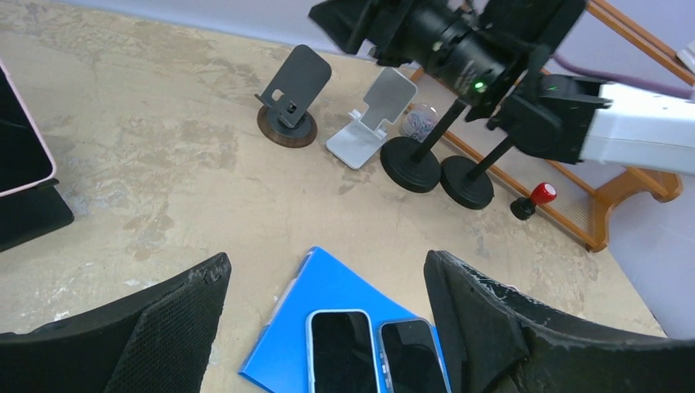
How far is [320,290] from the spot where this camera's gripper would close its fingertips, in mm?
267

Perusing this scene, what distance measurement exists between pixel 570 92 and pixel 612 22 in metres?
0.323

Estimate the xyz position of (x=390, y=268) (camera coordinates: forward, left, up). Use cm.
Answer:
(47.6, -5.1, -9.3)

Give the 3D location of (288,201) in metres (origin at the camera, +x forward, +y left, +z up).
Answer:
(0.471, 0.086, -0.001)

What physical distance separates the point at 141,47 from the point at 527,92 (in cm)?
52.8

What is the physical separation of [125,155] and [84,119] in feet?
0.225

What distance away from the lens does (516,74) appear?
31.2cm

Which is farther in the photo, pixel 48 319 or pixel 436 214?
pixel 436 214

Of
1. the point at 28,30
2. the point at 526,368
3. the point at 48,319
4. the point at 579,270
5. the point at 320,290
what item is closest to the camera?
the point at 526,368

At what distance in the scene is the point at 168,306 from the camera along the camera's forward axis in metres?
0.098

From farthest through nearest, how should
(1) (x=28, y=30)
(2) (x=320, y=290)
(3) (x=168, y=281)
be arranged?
(1) (x=28, y=30) → (2) (x=320, y=290) → (3) (x=168, y=281)

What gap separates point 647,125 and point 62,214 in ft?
1.716

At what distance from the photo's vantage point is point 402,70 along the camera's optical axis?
0.762 metres

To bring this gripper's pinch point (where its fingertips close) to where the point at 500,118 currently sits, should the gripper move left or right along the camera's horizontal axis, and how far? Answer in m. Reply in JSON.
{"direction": "right", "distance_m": 0.136}

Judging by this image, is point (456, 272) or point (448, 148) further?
point (448, 148)

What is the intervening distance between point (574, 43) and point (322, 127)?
0.622 metres

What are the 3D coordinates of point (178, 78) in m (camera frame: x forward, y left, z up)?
(0.511, 0.255, 0.178)

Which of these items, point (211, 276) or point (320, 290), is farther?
point (320, 290)

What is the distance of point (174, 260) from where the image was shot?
370mm

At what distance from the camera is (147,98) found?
470 millimetres

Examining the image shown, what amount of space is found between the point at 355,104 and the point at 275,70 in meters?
0.152

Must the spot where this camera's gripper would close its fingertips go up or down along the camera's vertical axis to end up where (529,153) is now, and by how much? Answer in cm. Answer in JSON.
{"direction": "up", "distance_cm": 6.6}

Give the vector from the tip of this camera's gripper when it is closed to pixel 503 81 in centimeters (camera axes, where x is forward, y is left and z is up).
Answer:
(17.0, -14.5, 13.2)

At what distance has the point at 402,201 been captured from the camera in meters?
0.557

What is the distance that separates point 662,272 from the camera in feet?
2.250

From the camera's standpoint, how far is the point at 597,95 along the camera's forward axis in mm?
292

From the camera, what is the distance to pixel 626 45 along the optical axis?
0.706 meters
